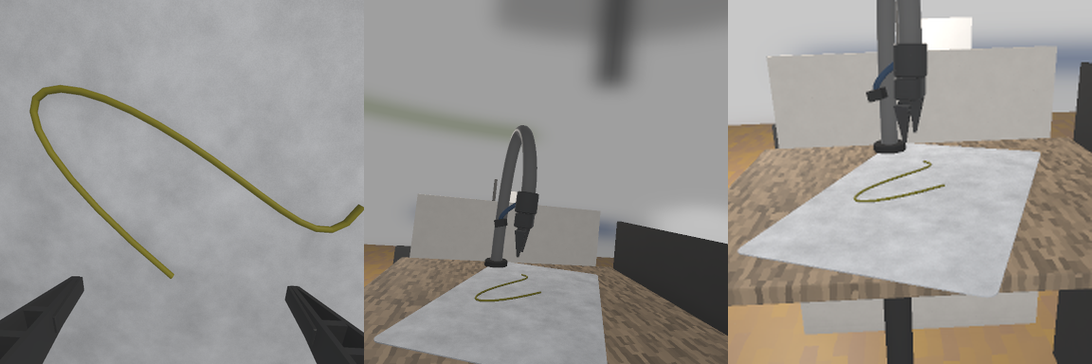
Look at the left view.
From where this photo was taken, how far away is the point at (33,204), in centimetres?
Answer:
~19.9 centimetres
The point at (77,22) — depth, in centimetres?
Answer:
~15.9 centimetres
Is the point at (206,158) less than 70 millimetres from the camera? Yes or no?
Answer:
no
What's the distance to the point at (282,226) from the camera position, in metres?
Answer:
~0.192 metres
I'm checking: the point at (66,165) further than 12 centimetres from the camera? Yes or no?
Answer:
yes
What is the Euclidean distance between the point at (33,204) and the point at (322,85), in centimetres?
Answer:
~26.7 centimetres
